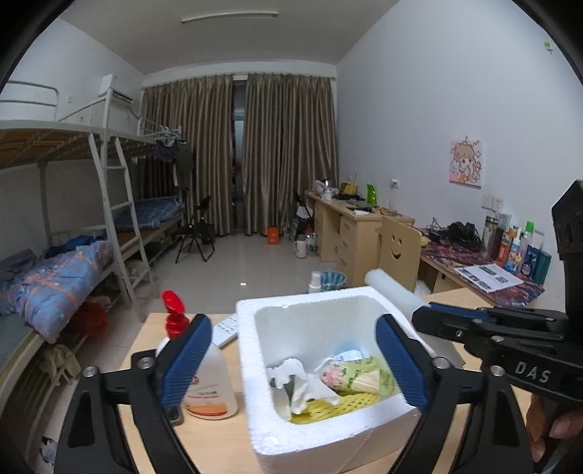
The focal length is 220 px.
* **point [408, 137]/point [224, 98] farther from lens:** point [224, 98]
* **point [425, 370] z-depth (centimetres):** 7
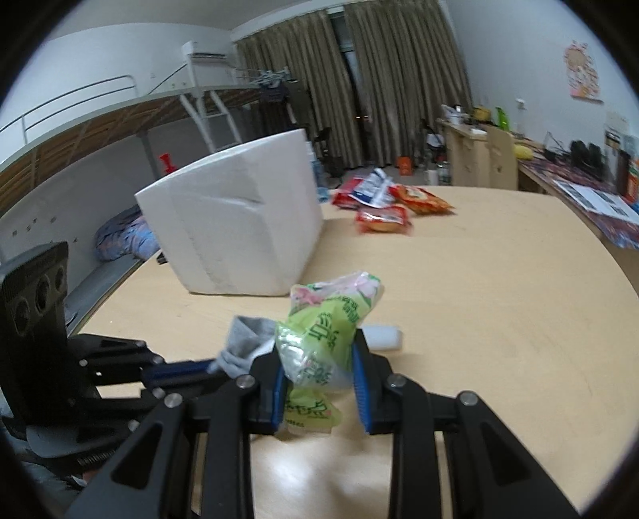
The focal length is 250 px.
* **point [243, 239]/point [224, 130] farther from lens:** point [224, 130]
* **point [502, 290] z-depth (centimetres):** 20
